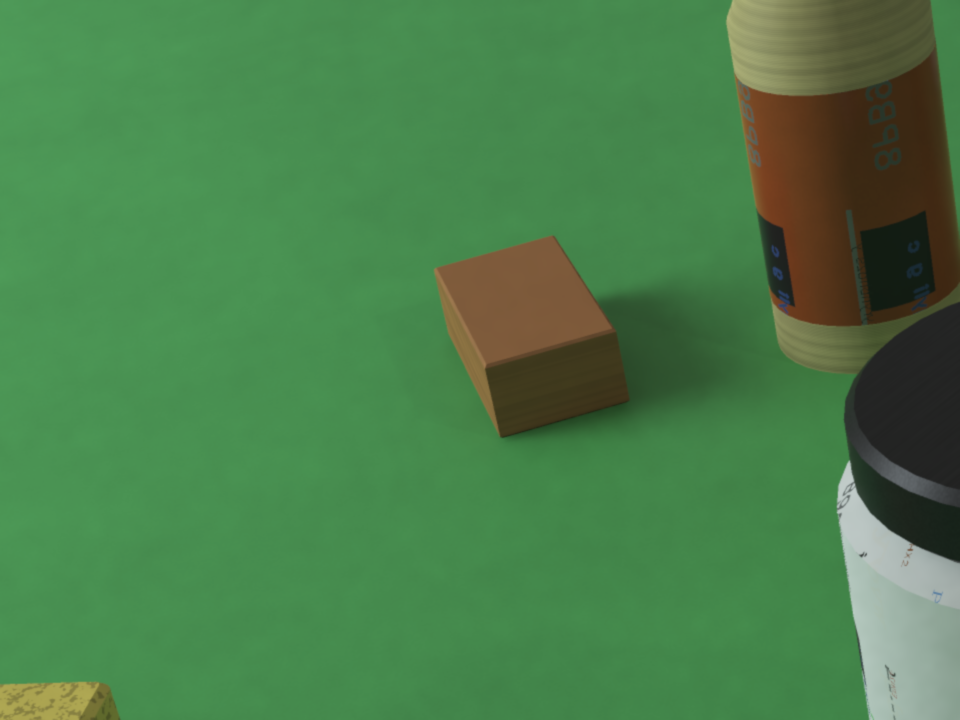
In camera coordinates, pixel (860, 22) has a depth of 633 mm.
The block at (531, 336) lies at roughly 686 mm from the camera.
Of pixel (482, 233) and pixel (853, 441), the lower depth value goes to pixel (853, 441).
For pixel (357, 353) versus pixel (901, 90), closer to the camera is pixel (901, 90).
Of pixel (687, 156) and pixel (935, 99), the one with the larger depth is pixel (687, 156).
